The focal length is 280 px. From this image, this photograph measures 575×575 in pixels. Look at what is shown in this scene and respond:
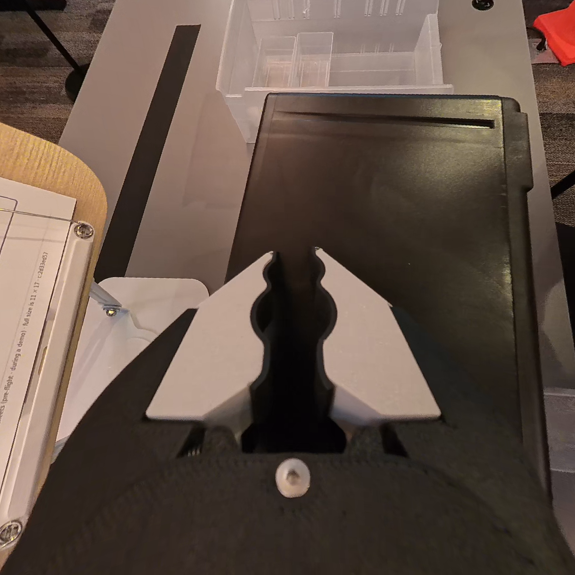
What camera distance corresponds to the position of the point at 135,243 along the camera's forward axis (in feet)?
1.360

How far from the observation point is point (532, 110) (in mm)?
401

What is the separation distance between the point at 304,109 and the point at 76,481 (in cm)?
20.4

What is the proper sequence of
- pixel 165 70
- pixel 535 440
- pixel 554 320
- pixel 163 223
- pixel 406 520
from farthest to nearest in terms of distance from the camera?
pixel 165 70 → pixel 163 223 → pixel 554 320 → pixel 535 440 → pixel 406 520

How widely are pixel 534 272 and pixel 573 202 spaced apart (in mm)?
1093

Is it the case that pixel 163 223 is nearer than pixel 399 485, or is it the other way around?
pixel 399 485

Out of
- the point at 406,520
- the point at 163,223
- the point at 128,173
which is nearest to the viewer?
the point at 406,520

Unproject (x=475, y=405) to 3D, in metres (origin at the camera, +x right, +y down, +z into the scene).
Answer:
(0.043, 0.027, 0.064)

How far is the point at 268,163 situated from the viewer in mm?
172

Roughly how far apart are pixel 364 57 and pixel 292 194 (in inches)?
18.12

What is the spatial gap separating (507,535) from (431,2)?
0.593m

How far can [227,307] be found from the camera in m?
0.096

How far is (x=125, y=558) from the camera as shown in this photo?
0.139 ft

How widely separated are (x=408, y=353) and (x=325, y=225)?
0.316 feet

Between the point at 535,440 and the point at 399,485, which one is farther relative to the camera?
the point at 535,440

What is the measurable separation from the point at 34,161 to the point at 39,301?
4.41 inches

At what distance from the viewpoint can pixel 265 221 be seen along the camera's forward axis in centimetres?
16.2

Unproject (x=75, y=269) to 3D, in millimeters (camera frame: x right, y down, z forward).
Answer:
(-155, -14, 212)

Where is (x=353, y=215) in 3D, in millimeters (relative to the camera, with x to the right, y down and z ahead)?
(38, -41, 156)

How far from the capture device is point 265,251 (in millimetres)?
157

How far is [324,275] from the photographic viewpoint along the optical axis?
0.364ft

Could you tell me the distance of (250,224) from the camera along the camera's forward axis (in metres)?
0.163
